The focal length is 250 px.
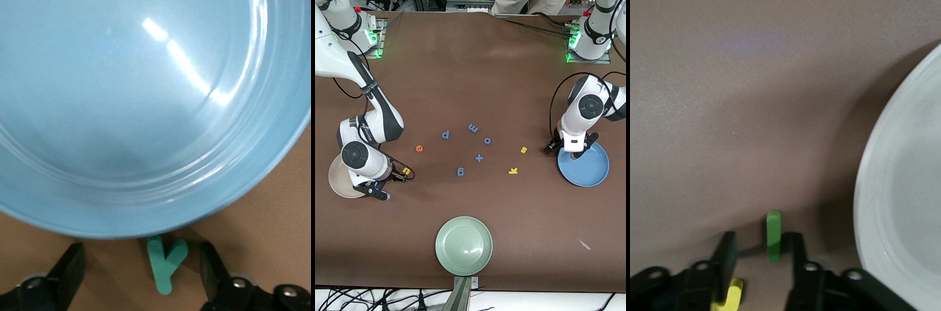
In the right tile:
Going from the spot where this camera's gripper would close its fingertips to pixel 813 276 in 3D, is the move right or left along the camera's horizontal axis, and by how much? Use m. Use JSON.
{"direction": "right", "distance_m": 0.026}

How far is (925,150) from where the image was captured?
14.5 cm

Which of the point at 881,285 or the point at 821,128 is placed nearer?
the point at 881,285

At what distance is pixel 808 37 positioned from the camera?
13.6 cm

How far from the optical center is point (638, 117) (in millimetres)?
143

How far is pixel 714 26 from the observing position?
0.439ft

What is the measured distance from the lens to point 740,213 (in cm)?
15.5

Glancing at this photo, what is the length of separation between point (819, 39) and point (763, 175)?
8.3 cm

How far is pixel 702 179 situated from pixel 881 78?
0.119 m

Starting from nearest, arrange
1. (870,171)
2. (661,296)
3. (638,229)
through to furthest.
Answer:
(661,296)
(870,171)
(638,229)

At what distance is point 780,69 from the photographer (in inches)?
5.46

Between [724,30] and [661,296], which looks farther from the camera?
[724,30]

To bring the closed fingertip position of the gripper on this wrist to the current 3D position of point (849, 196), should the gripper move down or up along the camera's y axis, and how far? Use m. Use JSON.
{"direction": "up", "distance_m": 0.035}

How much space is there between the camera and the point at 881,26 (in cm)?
13.5

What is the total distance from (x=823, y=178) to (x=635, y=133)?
4.50 inches

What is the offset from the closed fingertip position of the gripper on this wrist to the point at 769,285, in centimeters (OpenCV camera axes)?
(0.3, 2.7, 0.3)

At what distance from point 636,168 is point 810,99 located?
0.366ft

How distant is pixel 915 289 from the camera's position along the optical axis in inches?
6.14

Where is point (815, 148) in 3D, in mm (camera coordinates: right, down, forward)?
(18, -4, 147)

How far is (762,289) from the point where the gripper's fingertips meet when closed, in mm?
30

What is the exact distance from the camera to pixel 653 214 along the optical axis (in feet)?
0.508

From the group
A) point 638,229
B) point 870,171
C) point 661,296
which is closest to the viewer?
point 661,296

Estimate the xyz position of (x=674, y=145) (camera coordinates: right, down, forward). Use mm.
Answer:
(-66, -6, 146)

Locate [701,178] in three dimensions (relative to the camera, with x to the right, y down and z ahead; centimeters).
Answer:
(-5.1, 1.4, 15.1)

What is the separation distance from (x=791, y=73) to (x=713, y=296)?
116 mm

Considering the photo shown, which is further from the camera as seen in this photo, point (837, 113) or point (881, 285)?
point (837, 113)
